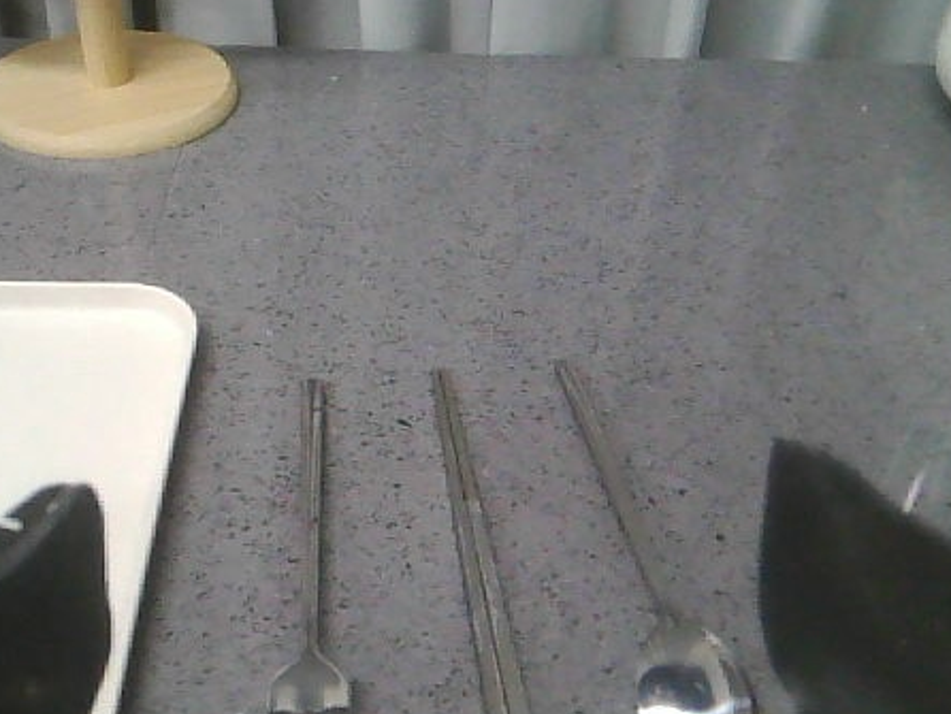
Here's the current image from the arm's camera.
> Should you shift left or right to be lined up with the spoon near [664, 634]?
right
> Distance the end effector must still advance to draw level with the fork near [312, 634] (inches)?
6.9
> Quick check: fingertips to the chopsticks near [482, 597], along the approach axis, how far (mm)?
192
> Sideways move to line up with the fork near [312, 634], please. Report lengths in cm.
left by 3.9
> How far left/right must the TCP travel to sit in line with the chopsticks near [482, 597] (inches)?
right by 0.6
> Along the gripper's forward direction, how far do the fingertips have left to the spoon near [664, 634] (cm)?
18.2
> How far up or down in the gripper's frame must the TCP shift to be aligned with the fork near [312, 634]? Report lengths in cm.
down by 15.7
